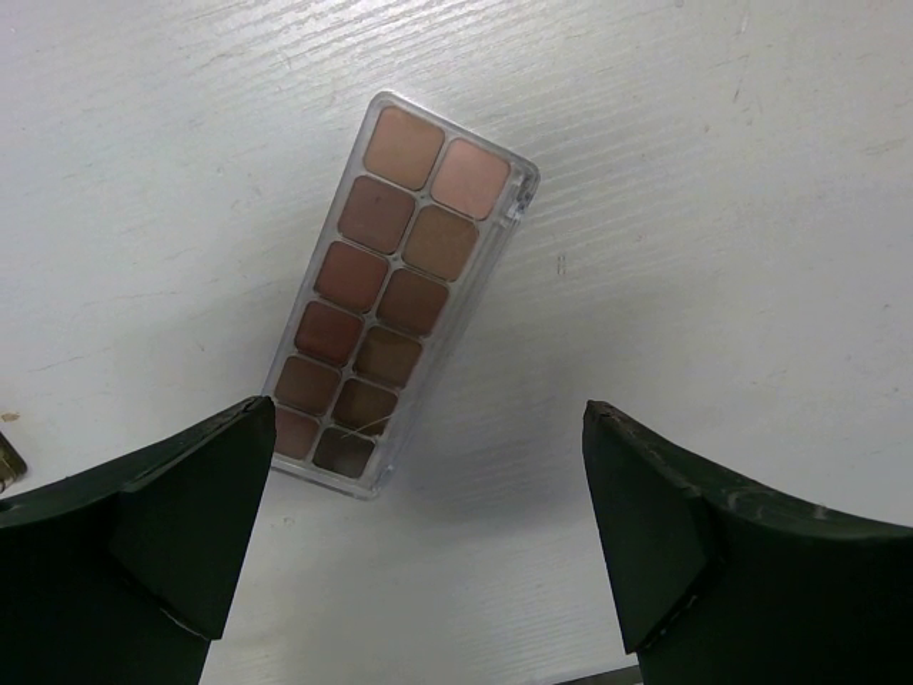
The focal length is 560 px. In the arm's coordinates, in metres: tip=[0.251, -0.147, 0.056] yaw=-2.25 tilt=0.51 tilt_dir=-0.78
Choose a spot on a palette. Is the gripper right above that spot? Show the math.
Palette: pixel (432, 199)
Going straight down, the gripper lands at: (423, 353)
Offset right in the image ~ 0.003 m
Offset up in the image ~ 0.050 m
Image right, in the arm's axes = (cos(yaw), sin(yaw)) = (cos(-2.25), sin(-2.25)) = (-0.628, -0.778)
Image up, in the arm's axes = (-sin(yaw), cos(yaw)) = (0.778, -0.628)
Move = offset right * image right + offset up * image up = 0.003 * (-0.628, -0.778) + 0.050 * (0.778, -0.628) = (0.037, -0.034) m
New position = tip + move = (0.251, -0.147) + (0.037, -0.034) = (0.288, -0.181) m
Length of the move = sqrt(0.037**2 + (-0.034)**2) = 0.050 m
Lined up (within 0.02 m)? 0.050 >= 0.02, so no
